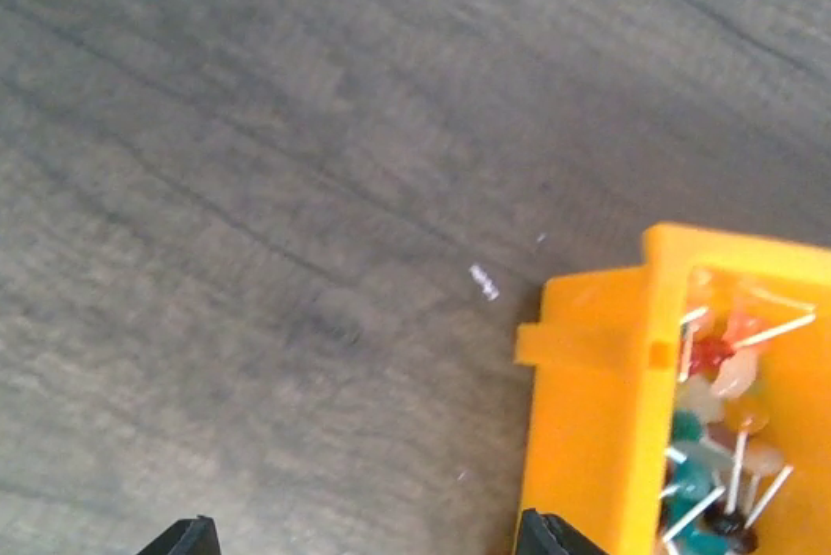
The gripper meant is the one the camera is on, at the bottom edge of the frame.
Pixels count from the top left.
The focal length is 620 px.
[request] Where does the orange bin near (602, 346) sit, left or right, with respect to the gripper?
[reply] Right, judging by the image.
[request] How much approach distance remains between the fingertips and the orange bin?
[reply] Still 3.4 in.
